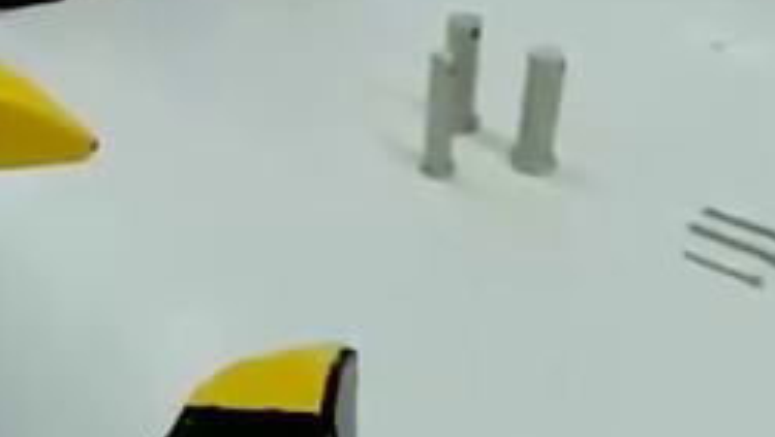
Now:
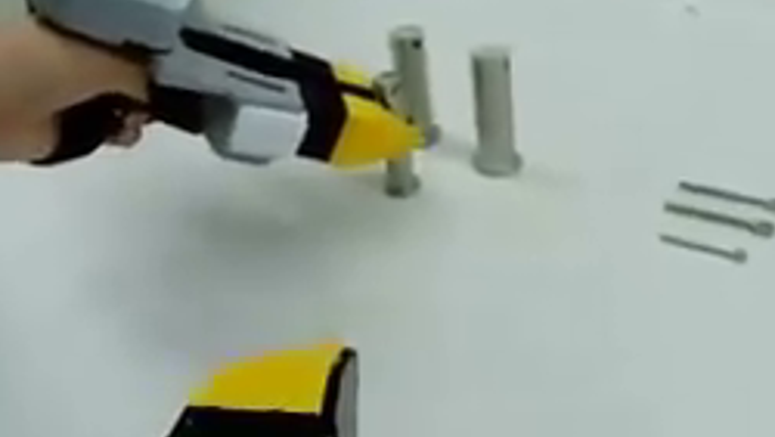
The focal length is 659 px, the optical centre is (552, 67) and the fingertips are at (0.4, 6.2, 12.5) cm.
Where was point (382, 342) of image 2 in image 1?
[400, 323]
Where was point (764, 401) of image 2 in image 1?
[768, 425]
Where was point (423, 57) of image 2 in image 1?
[477, 47]
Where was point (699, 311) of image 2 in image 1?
[711, 330]
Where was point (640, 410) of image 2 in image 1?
[655, 411]
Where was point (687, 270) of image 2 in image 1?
[704, 289]
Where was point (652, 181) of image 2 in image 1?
[678, 201]
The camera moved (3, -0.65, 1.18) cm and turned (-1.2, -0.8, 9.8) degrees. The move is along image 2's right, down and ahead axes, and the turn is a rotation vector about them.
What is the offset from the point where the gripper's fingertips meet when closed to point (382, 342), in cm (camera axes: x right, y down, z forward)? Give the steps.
In image 1: (400, 323)
Lens distortion: too large to triangulate
Estimated depth ≈ 22.6 cm
Right of the camera ≈ -6.4 cm
Down from the camera ≈ 10.3 cm
From the fingertips = (right, down, depth) - fingertips = (-6.4, 10.3, 22.6) - (0.4, 6.2, 12.5) = (-6.8, 4.1, 10.1) cm
If I closed now, would that point be between the fingertips? no
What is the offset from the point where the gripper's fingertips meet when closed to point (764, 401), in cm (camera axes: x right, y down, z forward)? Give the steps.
In image 1: (768, 425)
Lens distortion: too large to triangulate
Estimated depth ≈ 19.6 cm
Right of the camera ≈ 7.2 cm
Down from the camera ≈ 11.4 cm
From the fingertips = (right, down, depth) - fingertips = (7.2, 11.4, 19.6) - (0.4, 6.2, 12.5) = (6.8, 5.2, 7.1) cm
If I closed now, would that point be between the fingertips? no
